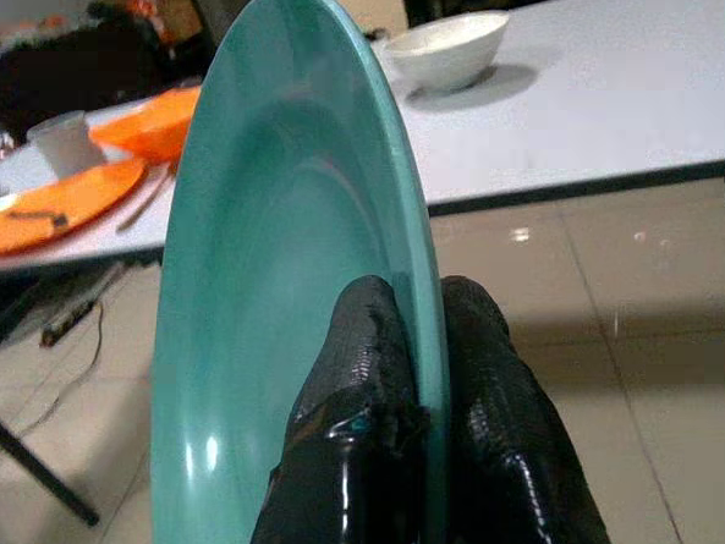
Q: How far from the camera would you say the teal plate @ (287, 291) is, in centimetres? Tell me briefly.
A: The depth at the teal plate @ (287, 291) is 16.1 centimeters.
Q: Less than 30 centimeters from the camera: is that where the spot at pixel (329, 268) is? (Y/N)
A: Y.
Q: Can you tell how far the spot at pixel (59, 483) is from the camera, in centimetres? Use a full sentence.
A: Relative to the camera, the spot at pixel (59, 483) sits at a depth of 100.2 centimeters.
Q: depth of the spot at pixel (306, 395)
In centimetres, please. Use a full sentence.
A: From the viewpoint of this photo, the spot at pixel (306, 395) is 6.3 centimeters away.
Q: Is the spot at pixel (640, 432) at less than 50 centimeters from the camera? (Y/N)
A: N.
